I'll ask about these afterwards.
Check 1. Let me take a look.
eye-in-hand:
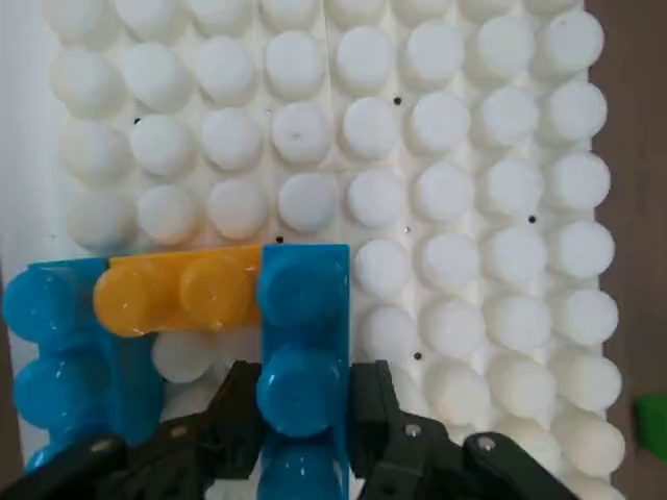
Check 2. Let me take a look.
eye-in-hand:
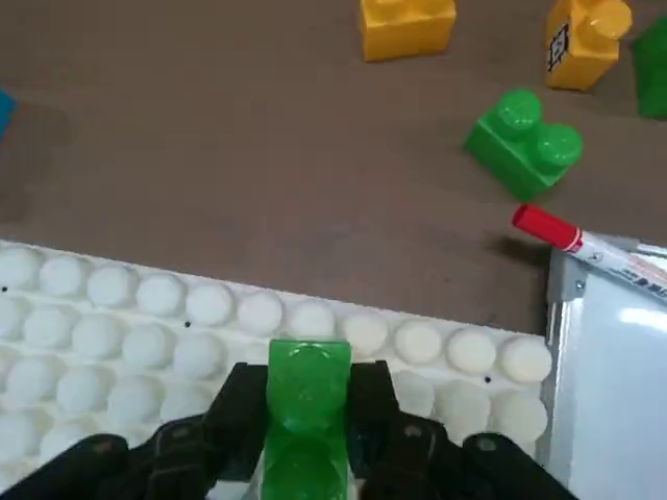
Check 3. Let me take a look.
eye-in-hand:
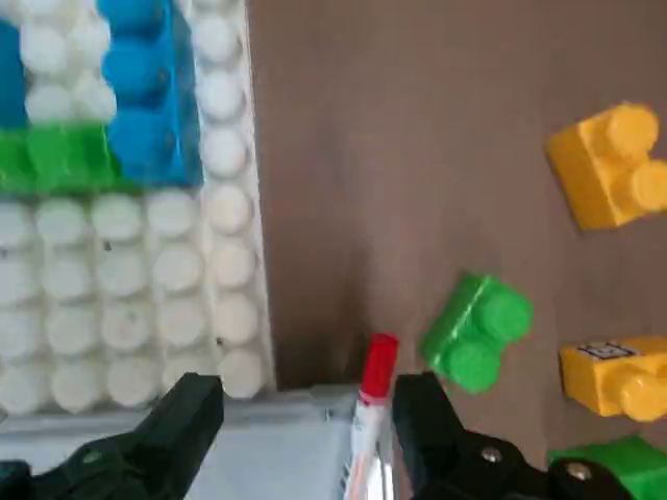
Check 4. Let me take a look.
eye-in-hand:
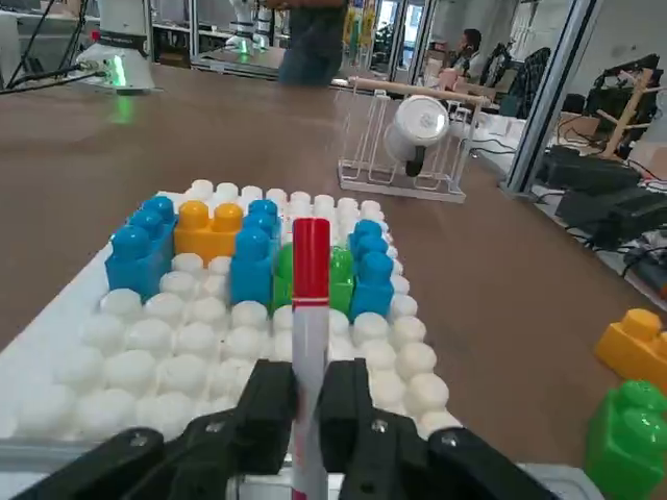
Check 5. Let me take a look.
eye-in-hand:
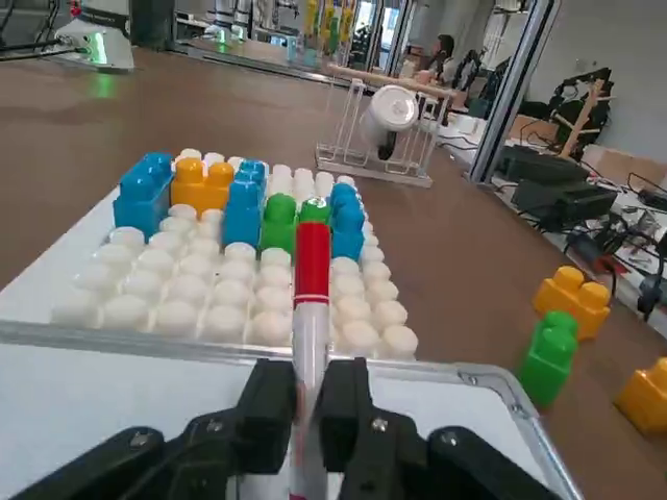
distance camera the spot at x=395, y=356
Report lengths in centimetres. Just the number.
28.5

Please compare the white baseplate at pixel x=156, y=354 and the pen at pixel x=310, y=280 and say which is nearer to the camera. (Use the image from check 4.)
pen

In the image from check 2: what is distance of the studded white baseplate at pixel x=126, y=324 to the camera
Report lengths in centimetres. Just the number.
24.9

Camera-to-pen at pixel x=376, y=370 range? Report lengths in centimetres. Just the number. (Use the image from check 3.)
21.2

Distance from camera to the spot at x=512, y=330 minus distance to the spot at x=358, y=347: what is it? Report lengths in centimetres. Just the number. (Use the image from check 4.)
10.4

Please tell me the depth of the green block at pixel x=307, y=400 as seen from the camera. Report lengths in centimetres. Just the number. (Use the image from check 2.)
12.2

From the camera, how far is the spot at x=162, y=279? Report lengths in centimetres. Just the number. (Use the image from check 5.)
29.8

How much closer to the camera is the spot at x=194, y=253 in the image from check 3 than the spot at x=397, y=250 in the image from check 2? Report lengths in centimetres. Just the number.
5.4

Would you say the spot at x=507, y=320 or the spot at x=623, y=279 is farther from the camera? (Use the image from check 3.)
spot at x=623, y=279

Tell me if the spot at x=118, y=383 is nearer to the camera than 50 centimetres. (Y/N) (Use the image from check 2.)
Y

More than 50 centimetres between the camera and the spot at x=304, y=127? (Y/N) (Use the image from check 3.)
N

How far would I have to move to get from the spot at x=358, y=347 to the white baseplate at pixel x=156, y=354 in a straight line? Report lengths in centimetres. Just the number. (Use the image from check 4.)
13.8

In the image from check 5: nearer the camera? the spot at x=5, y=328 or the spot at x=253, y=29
spot at x=5, y=328

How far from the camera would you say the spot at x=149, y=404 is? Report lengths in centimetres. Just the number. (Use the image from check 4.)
22.3

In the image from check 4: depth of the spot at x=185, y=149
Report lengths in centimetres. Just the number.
73.7

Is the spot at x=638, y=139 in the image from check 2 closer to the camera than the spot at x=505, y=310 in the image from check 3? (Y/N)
N

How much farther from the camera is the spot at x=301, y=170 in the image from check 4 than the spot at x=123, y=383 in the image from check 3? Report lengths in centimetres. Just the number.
51.4

